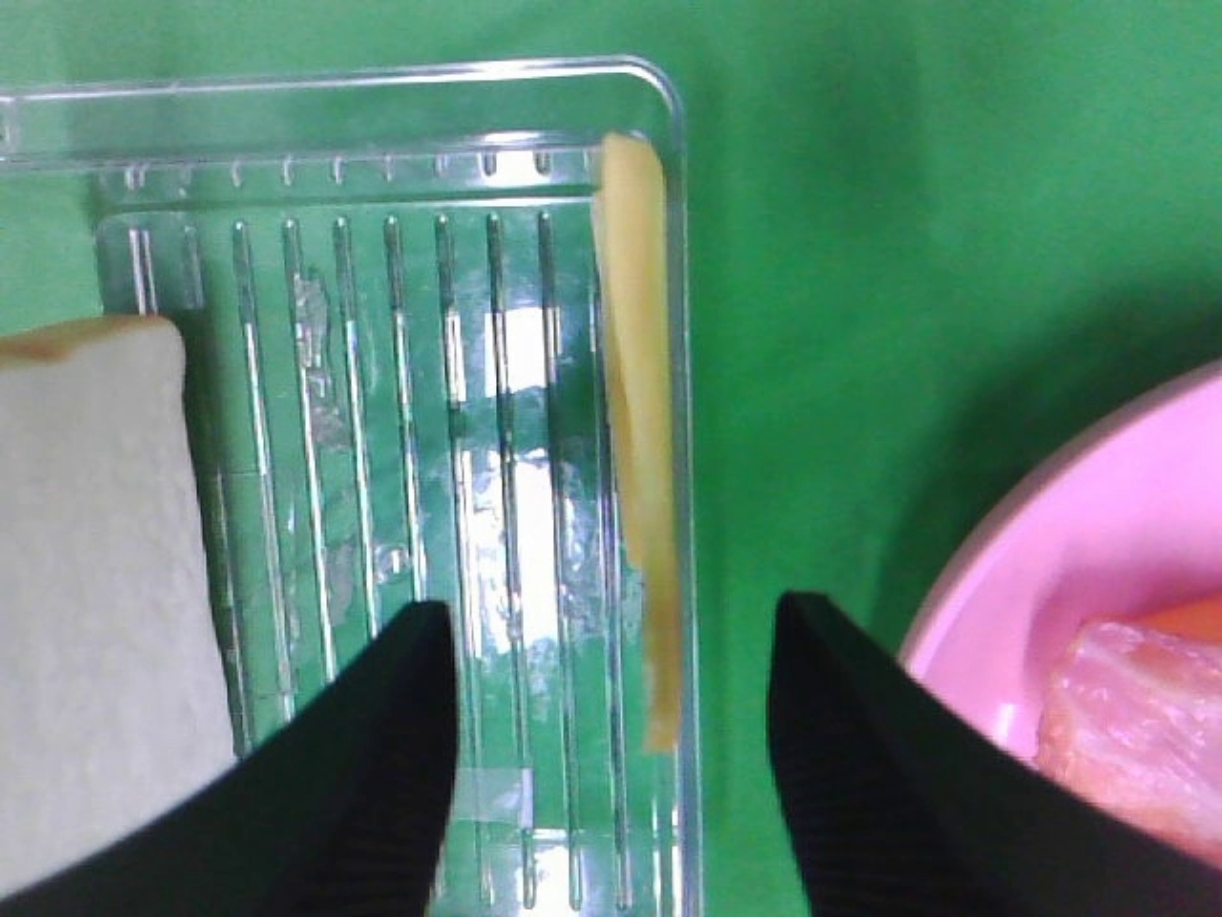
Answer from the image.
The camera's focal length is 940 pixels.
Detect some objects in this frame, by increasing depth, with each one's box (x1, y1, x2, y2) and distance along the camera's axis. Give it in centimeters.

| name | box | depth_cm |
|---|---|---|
| bread slice | [0, 317, 233, 894] | 17.6 |
| pink meat piece | [1037, 623, 1222, 865] | 18.3 |
| pink bowl | [901, 363, 1222, 760] | 19.4 |
| clear plastic tray | [0, 57, 701, 915] | 20.2 |

